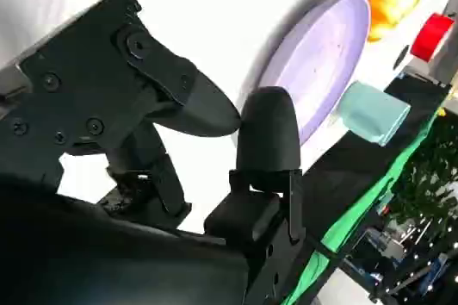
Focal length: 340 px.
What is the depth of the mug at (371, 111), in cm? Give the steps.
Physical size ~ 8.3 cm
Opposite edges: (359, 137), (381, 91)
Size in the image = sqrt((381 - 359)**2 + (137 - 91)**2) = 51 px
Distance from the camera = focal length * physical size / size in the image = 340 * 8.3 / 51 = 55.3 cm
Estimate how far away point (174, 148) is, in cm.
26.6
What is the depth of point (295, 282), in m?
0.89
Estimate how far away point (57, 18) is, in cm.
14.4
